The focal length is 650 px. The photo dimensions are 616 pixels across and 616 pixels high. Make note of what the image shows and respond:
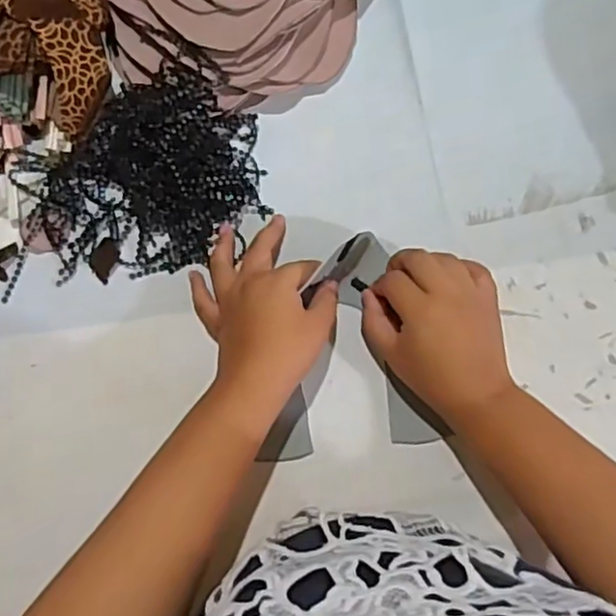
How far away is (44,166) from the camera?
0.49 meters

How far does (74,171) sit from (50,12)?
0.391 feet

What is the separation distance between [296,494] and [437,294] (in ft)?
0.54

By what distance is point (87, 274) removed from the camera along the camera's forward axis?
48.0cm

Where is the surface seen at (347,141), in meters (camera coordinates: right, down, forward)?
(0.031, -0.133, 0.507)

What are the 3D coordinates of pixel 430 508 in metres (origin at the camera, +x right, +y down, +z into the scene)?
(0.081, 0.133, 0.459)

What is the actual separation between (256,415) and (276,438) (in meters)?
0.08

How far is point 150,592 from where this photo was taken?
327 millimetres

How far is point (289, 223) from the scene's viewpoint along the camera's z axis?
496mm

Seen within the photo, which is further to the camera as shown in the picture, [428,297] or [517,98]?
[517,98]

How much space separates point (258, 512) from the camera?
17.47 inches

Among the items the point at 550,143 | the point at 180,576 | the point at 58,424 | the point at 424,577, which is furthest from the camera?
the point at 550,143

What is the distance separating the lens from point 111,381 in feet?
1.52

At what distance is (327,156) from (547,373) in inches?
8.98

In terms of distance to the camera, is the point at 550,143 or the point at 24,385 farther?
the point at 550,143

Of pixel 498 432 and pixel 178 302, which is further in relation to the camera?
pixel 178 302

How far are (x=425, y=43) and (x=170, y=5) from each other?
0.21 metres

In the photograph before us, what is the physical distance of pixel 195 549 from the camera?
34.7 centimetres

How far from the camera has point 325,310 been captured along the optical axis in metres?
0.44

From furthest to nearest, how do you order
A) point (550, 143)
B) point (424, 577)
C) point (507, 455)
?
point (550, 143)
point (507, 455)
point (424, 577)

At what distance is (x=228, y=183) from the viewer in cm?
48.0

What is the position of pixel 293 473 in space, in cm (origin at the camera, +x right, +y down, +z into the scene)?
(-1.1, 11.1, 45.5)

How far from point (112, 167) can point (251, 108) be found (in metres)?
0.12
